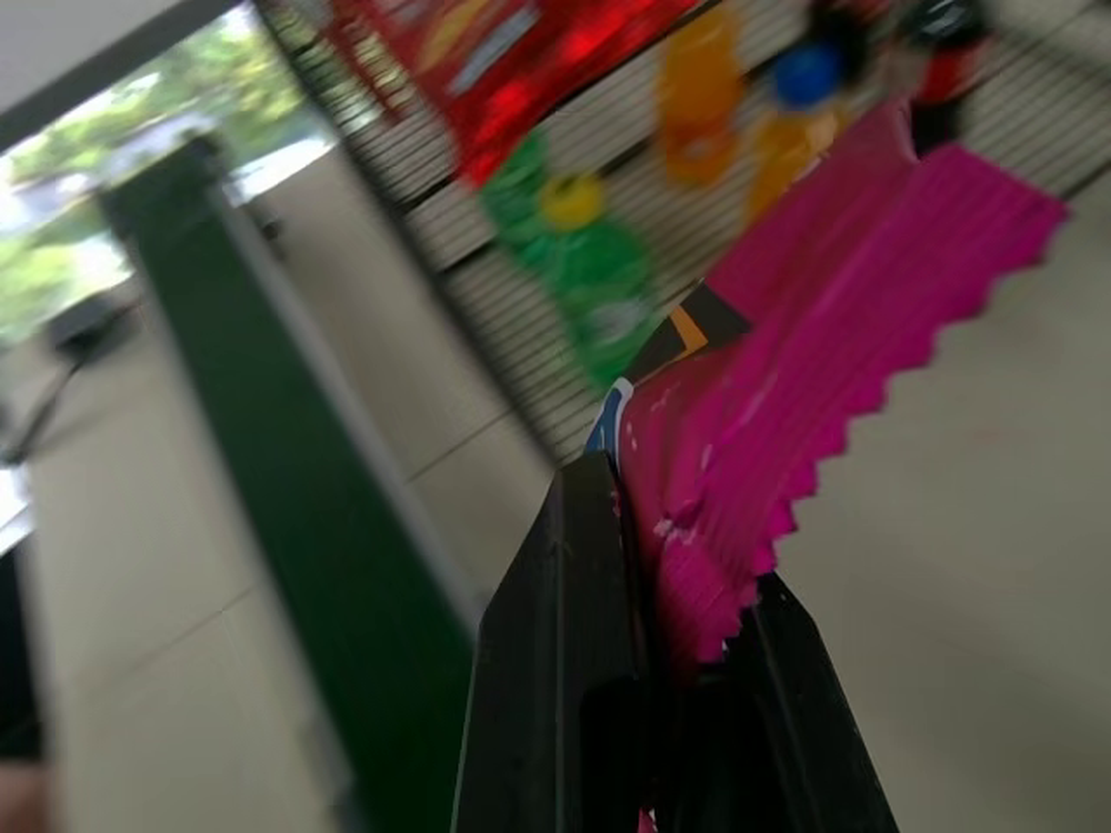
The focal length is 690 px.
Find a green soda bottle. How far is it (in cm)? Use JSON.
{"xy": [599, 268], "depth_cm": 36.9}
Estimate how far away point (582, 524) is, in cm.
7.1
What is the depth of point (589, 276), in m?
0.37
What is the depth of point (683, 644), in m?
0.06
